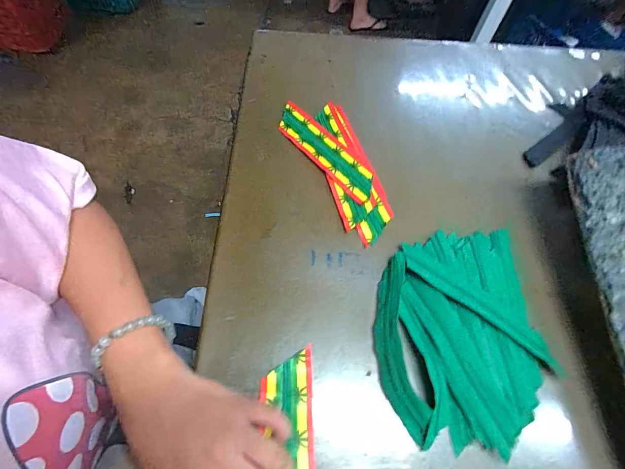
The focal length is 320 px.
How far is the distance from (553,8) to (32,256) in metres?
1.673

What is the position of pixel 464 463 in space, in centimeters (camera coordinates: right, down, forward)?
(12.6, 19.0, 27.0)

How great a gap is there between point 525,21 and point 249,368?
5.224 feet

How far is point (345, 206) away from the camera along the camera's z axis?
14.90 inches

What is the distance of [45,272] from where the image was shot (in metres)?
0.250

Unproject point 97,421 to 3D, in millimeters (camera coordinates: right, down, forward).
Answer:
(-168, 146, 253)

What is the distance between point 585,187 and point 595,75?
39.3 centimetres

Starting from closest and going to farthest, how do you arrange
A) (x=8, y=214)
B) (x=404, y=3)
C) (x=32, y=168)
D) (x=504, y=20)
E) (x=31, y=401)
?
(x=31, y=401)
(x=8, y=214)
(x=32, y=168)
(x=504, y=20)
(x=404, y=3)

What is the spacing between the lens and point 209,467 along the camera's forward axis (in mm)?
204

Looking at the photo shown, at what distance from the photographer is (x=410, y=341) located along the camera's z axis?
0.973ft

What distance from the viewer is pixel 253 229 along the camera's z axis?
359mm

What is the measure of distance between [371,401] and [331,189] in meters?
0.229

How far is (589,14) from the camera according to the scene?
1199 millimetres

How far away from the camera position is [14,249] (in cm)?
22.3

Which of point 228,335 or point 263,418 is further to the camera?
point 228,335

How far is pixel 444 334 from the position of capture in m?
0.303

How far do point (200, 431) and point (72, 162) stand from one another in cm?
26.4

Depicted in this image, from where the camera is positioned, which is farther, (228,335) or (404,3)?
(404,3)

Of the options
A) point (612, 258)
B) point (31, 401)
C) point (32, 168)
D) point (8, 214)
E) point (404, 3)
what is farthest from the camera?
point (404, 3)

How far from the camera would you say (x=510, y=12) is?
1226mm

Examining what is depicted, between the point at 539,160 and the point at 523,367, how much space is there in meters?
0.283

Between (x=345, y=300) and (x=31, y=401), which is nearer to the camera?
(x=31, y=401)

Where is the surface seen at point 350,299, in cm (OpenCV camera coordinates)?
(3.9, 6.7, 33.1)
